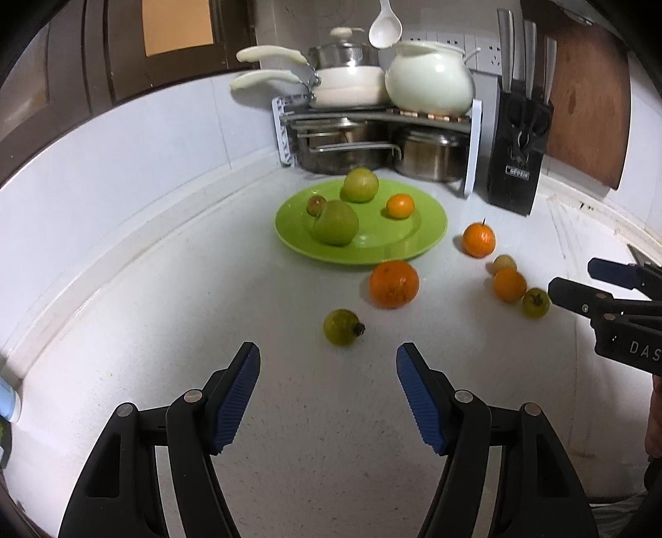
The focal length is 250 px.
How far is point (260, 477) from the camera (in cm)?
12.3
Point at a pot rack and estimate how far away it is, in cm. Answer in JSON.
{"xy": [372, 116], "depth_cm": 35.4}
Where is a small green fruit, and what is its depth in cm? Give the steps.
Position in the image: (341, 327)
Edge pixels: (327, 340), (356, 315)
Size in the image = √((356 - 327)² + (340 - 315)²) = 38 px
Physical size ≈ 2.8 cm
Distance from the camera = focal length · physical size / size in the image = 250 · 2.8 / 38 = 18.4 cm
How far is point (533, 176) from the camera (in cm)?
27.8
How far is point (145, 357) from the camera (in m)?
0.195
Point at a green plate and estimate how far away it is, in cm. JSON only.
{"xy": [426, 232], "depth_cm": 27.5}
